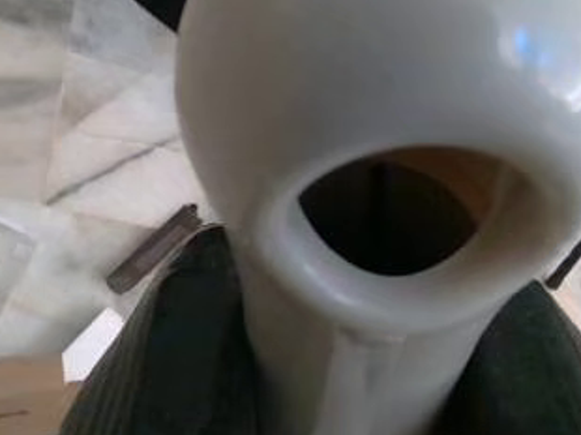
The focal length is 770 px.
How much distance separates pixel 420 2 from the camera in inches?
2.12

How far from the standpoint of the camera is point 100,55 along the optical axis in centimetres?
113.3

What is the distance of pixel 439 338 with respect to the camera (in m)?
0.06

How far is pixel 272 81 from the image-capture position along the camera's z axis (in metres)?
0.06

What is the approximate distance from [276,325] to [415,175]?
0.02 metres

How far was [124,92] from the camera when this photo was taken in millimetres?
1116

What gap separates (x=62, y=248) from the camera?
0.93m

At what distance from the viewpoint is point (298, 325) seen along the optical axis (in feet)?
0.20

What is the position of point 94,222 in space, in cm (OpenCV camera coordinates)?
(-25.1, 0.6, 96.7)

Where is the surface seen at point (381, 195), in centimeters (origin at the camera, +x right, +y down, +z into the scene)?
(0.7, -0.2, 6.2)

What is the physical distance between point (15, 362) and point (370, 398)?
28.69 inches

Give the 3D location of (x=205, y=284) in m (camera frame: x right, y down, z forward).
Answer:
(-0.008, 0.007, 0.075)

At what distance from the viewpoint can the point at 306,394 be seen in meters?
0.07

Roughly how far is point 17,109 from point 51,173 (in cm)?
10.9

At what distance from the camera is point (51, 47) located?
3.595ft
